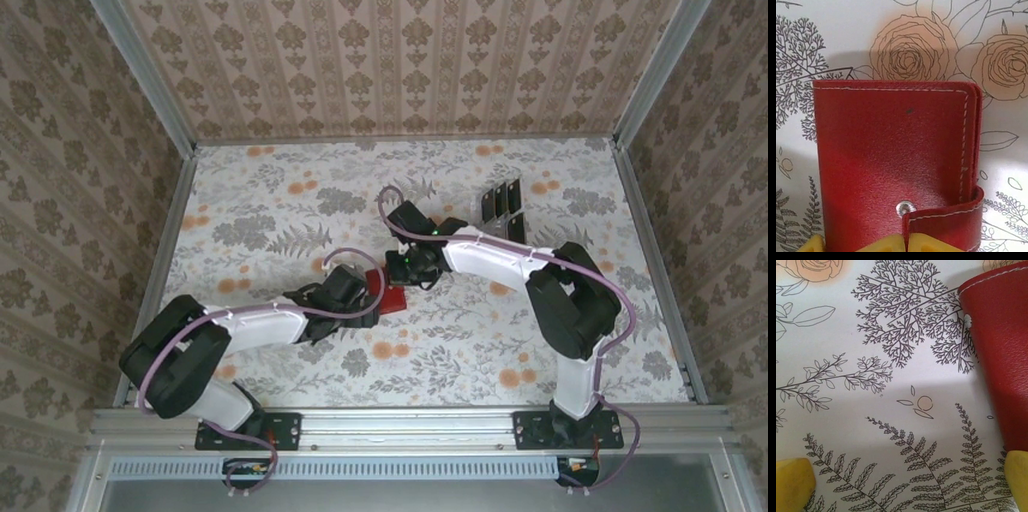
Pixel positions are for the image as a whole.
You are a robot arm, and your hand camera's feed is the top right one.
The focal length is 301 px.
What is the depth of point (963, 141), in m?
0.11
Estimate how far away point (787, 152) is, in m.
0.17
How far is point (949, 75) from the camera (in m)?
0.13
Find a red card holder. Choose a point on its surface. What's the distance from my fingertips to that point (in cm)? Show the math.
Where the fingertips would meet: pixel (905, 249), depth: about 9.3 cm
Red card holder: pixel (892, 159), depth: about 12.0 cm
Ahead = object depth - fingertip depth = 12.0 - 9.3 = 2.7 cm
Right of the fingertips: about -0.5 cm
Down from the fingertips: about -2.6 cm
Total distance = sqrt(ahead^2 + right^2 + down^2) = sqrt(2.7^2 + (-0.5)^2 + (-2.6)^2) = 3.8 cm
